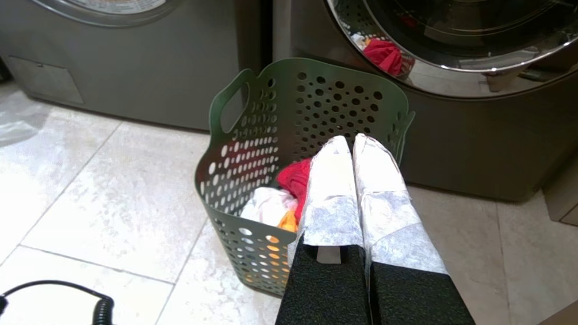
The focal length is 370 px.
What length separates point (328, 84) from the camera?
745 mm

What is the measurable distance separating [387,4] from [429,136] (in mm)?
304

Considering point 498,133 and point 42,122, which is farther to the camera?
point 42,122

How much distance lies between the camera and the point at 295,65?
2.411ft

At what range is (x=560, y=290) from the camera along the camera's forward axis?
2.461 ft

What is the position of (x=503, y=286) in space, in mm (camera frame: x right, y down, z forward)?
(456, 264, 754)

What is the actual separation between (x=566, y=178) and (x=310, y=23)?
2.268 ft

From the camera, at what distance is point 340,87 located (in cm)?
73.9

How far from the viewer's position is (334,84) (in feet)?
2.426

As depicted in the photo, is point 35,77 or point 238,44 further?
point 35,77

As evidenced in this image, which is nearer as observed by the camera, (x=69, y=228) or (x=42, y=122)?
(x=69, y=228)

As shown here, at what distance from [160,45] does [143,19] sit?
0.060m

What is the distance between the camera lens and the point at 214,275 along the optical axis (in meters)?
0.757

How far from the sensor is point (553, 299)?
737mm

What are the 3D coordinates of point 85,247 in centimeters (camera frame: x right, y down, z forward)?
(-41.1, 17.1, 79.5)

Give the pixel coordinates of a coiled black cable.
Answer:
(100, 322)

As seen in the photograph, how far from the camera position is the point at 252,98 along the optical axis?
66.9 cm

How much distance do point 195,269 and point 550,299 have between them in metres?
0.740

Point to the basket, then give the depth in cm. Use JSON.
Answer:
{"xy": [238, 184], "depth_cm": 70.8}
